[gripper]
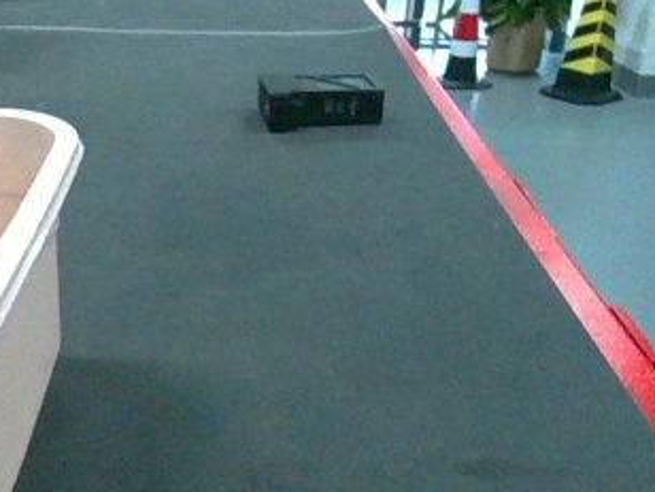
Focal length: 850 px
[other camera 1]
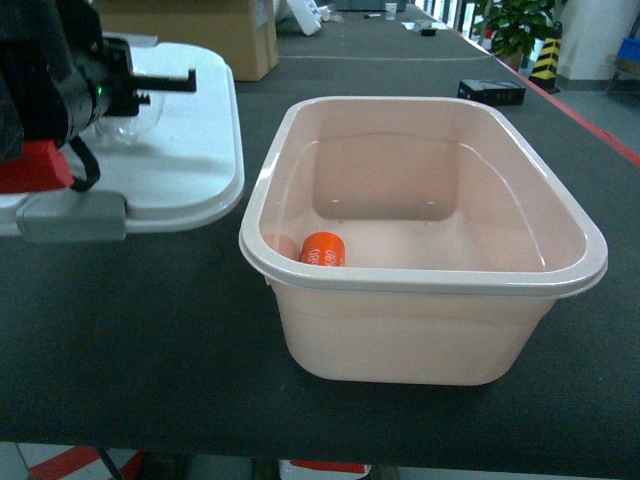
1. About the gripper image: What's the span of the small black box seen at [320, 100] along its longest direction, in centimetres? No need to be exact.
about 15 centimetres
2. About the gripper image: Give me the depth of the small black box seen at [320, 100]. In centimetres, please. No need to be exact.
about 97 centimetres
